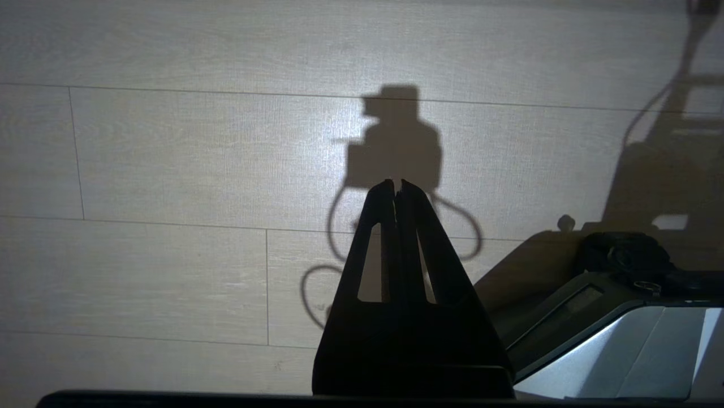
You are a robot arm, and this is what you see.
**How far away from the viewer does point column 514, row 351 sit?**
37.4 centimetres

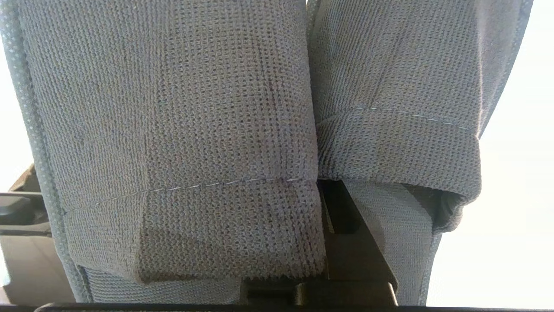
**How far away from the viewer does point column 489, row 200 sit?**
52.8 centimetres

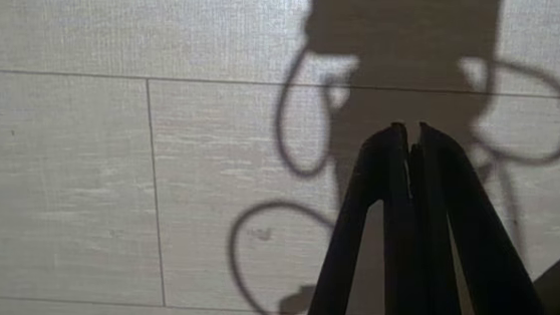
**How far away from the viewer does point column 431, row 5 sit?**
45.0 centimetres

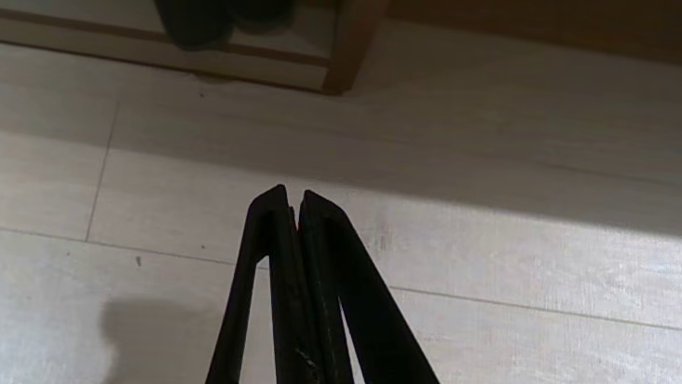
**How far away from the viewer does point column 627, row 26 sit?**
96.7 centimetres

